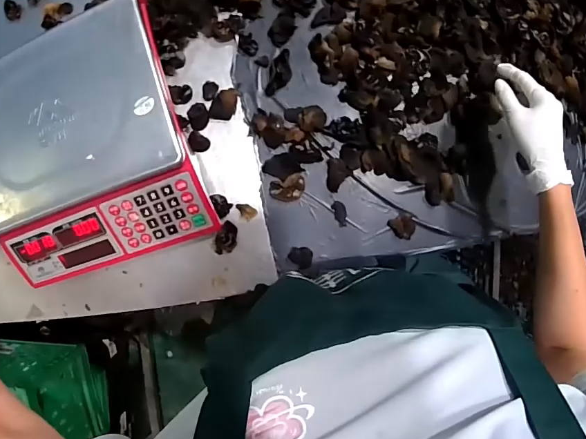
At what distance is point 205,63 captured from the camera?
53.0 centimetres

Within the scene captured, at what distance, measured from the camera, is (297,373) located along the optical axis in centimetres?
26.0

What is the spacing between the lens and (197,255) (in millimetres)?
545

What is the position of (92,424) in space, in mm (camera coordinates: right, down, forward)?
(-369, 401, 679)

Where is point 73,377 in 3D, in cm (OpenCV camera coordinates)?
(-38.7, 29.5, 65.6)

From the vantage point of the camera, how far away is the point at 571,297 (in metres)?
0.362

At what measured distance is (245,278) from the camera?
21.59 inches

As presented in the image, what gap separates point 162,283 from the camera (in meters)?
0.548

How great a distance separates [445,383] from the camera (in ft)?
0.802

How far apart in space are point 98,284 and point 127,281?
47 millimetres

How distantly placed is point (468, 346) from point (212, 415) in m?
0.173

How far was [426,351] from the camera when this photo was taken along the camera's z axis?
0.261 meters

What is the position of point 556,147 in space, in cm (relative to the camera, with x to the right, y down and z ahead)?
(28.5, -7.0, 38.7)

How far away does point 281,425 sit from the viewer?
0.779 ft

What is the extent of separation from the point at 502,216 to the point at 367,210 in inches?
7.73
